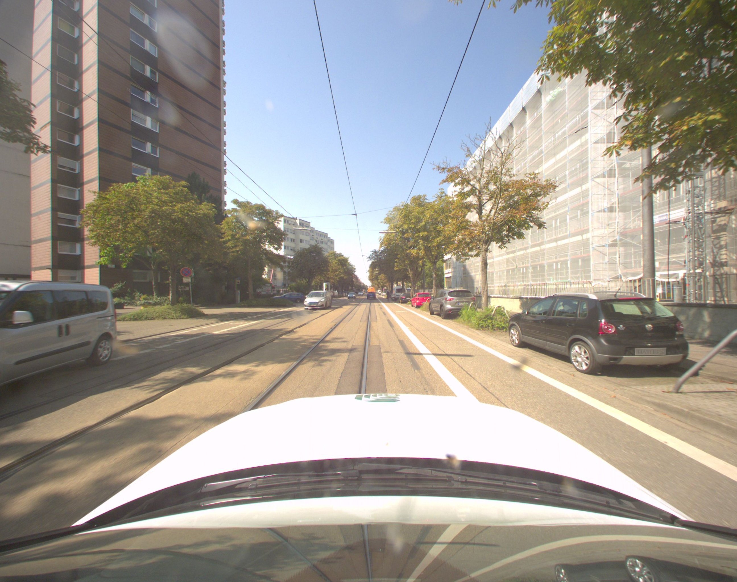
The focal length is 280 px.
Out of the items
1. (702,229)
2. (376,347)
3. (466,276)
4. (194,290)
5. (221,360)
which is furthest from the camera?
(466,276)

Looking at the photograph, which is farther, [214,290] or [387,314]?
[214,290]

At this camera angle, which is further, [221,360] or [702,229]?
[702,229]

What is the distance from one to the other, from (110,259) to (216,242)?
12.6m

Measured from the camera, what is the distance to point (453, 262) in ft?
179

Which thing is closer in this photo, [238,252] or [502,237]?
[502,237]

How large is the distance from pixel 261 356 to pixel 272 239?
78.4 ft

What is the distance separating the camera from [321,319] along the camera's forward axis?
581 inches

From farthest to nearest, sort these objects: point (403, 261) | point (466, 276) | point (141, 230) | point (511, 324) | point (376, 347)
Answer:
point (466, 276), point (403, 261), point (141, 230), point (511, 324), point (376, 347)

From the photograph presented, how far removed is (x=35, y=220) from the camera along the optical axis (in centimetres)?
3360

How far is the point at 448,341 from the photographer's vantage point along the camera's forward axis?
325 inches

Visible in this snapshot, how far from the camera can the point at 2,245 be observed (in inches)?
1233

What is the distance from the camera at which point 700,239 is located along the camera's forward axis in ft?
36.2

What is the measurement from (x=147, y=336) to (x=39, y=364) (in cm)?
700

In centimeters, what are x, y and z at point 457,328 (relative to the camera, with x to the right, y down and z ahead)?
(344, 158, 1123)

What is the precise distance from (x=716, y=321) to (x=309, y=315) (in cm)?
1668

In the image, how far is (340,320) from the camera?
568 inches

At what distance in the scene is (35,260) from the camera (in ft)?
110

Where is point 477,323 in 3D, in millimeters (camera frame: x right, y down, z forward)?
(4018, 1297, 10635)

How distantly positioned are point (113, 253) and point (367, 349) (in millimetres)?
26398

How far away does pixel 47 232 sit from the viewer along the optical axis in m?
27.2

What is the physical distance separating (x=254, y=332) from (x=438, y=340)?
6.63 m

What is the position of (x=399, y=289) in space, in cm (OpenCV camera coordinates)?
(420, 7, 4532)
